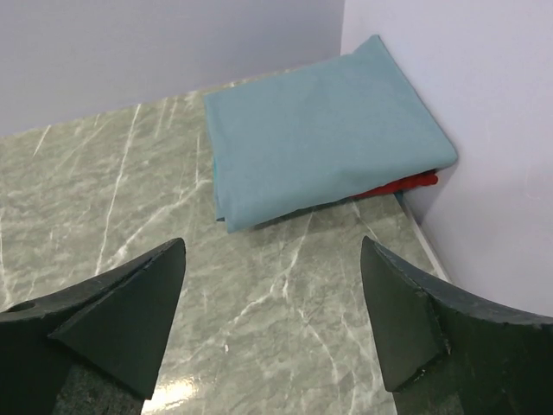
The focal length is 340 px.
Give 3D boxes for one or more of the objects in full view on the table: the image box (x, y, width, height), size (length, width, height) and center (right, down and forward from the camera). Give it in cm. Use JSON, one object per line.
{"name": "blue-gray folded cloth", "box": [205, 35, 252, 198], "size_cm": [25.4, 22.0, 11.2], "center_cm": [4.3, -8.8, 44.3]}

